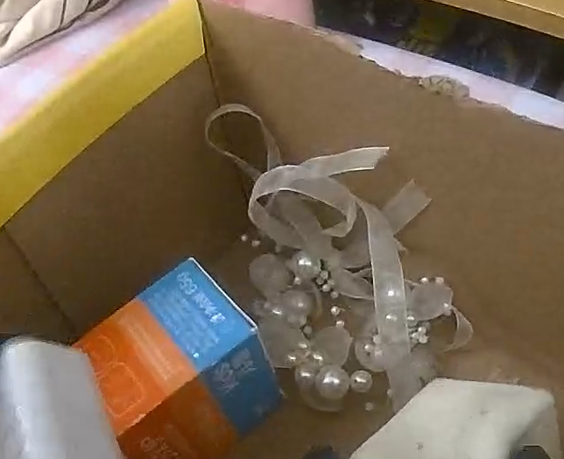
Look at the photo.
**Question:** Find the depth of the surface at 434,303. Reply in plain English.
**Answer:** The surface at 434,303 appears at a camera distance of 205 mm.

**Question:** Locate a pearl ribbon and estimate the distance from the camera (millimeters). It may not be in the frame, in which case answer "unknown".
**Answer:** 347,285, 234 mm

